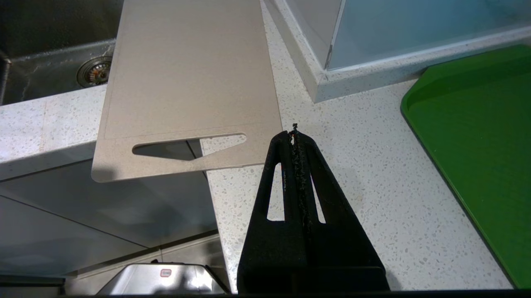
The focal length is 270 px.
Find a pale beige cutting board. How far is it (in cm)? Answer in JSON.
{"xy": [186, 74], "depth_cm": 39.6}
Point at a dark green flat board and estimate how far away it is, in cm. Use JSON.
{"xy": [481, 149], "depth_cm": 34.5}
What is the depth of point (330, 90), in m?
0.366
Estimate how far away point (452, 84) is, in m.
0.377
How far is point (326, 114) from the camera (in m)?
0.372
